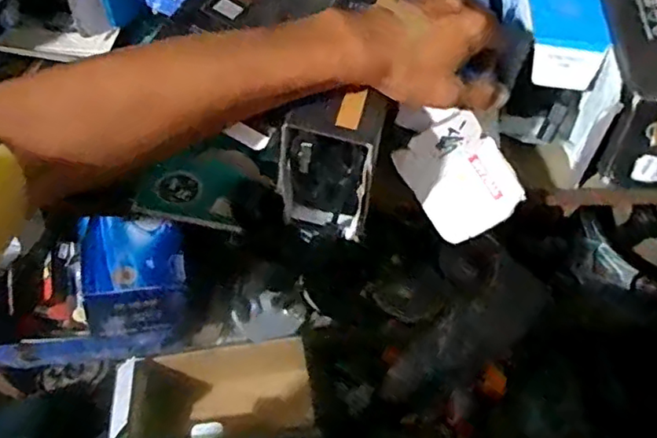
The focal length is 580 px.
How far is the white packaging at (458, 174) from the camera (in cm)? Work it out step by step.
Edge pixels: (402, 106), (486, 231)
Real size: about 13.4 cm
Size in the image = sqrt((486 - 402)^2 + (231 - 106)^2) = 151 px
Distance = focal length * real size / size in the image = 580 * 13.4 / 151 = 51.5 cm
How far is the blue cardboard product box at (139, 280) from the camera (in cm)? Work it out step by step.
Edge pixels: (142, 218), (143, 345)
Real size: about 15.6 cm
Size in the image = sqrt((143 - 142)^2 + (345 - 218)^2) = 127 px
Distance = focal length * real size / size in the image = 580 * 15.6 / 127 = 71.2 cm
